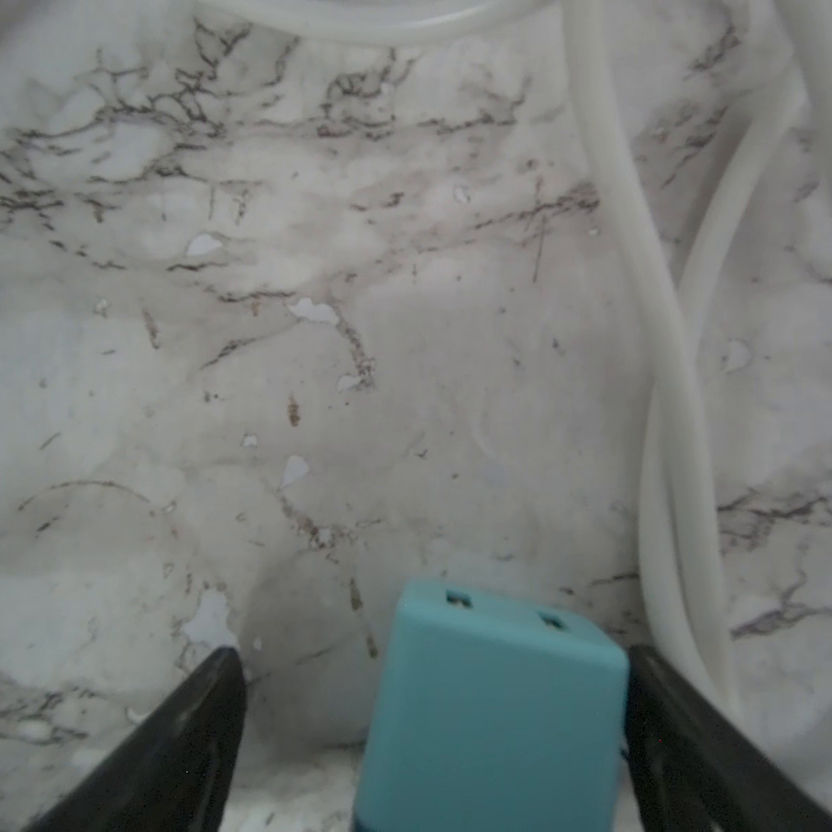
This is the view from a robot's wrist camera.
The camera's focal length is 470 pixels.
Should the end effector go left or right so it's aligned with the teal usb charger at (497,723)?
right
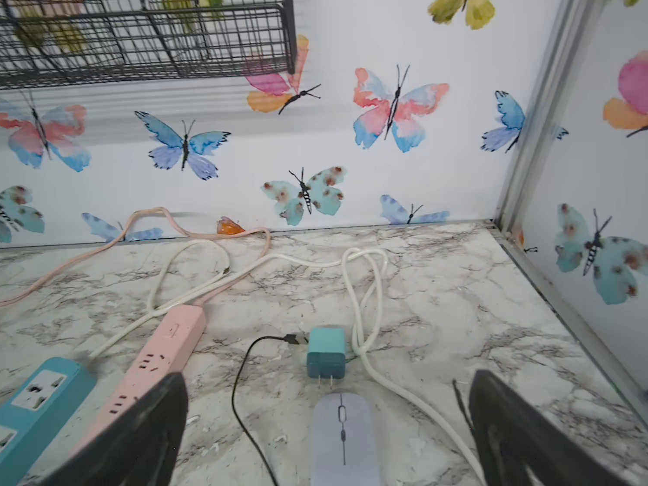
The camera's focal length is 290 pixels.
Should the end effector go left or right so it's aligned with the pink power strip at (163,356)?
left
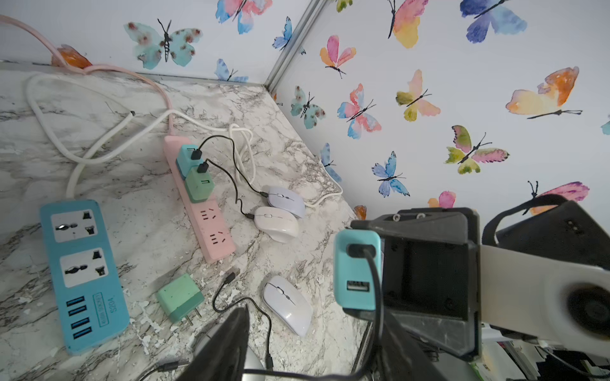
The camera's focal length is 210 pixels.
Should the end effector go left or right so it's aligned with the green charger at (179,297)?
left
